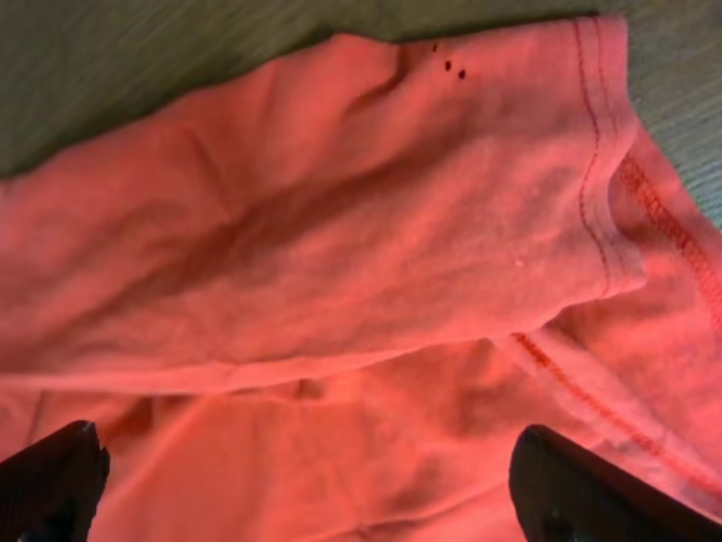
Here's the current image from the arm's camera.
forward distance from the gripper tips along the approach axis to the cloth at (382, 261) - 4.4 inches
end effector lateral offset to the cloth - Right by 1.2 inches
